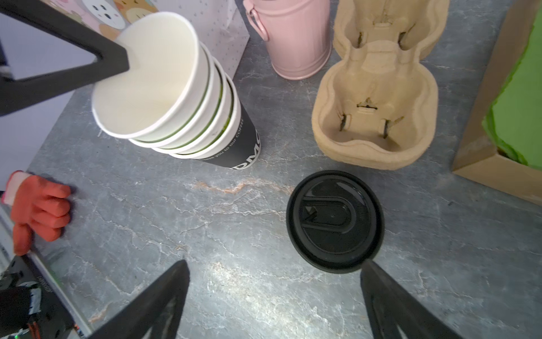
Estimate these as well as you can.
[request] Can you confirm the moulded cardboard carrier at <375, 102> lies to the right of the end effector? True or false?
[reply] True.
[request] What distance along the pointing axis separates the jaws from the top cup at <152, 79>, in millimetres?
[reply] Roughly 109 mm.
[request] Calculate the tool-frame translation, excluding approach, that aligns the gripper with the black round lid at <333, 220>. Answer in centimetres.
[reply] Right 5.6 cm, down 3.4 cm.
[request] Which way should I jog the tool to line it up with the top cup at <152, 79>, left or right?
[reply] Left.
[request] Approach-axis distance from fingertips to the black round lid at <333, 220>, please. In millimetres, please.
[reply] Roughly 70 mm.
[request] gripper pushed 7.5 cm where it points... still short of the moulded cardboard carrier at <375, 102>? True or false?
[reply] True.
